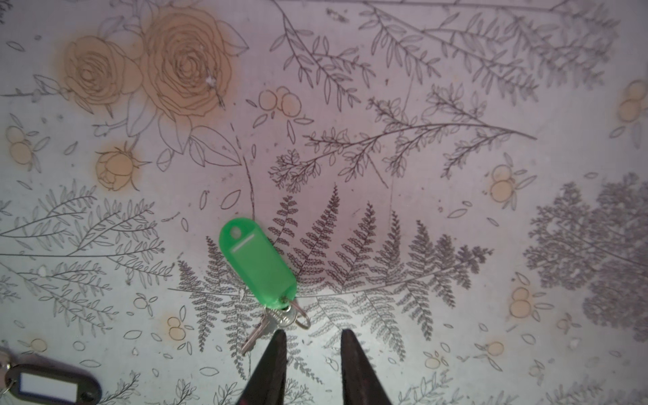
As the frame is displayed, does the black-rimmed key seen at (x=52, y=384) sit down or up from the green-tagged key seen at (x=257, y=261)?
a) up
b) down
b
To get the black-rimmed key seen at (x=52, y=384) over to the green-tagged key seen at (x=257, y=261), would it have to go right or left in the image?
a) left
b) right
b
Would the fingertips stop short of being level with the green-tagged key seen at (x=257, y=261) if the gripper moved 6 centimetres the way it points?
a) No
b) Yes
a
